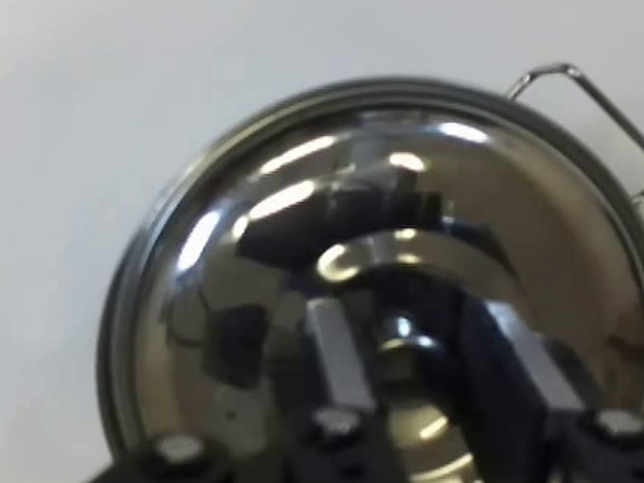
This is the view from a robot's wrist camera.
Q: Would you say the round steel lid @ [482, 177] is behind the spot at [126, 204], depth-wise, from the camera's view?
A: no
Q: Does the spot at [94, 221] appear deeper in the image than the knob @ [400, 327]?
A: yes
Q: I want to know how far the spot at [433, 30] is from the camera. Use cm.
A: 22.3
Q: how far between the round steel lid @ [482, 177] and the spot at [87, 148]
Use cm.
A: 8.5
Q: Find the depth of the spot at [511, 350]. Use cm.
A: 15.4
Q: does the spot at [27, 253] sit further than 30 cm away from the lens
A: no
